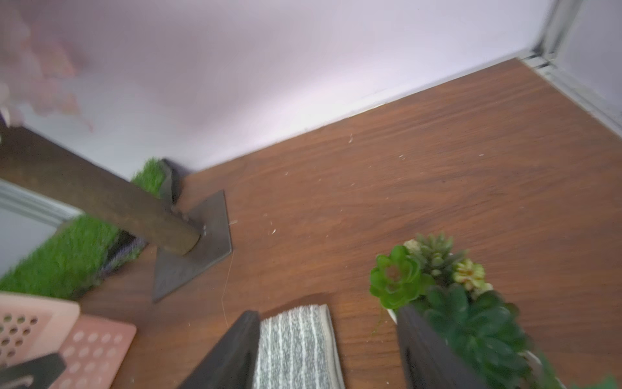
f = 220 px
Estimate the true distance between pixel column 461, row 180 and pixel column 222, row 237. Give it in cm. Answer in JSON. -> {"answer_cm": 36.5}
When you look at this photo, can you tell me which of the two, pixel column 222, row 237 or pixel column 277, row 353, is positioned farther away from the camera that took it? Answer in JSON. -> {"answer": "pixel column 222, row 237"}
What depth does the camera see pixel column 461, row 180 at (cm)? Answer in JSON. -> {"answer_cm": 28.0}
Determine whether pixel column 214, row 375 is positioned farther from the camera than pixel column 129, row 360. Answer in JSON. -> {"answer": false}
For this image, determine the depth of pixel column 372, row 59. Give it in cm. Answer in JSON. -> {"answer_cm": 37.6}
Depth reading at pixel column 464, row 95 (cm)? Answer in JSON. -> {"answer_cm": 35.2}
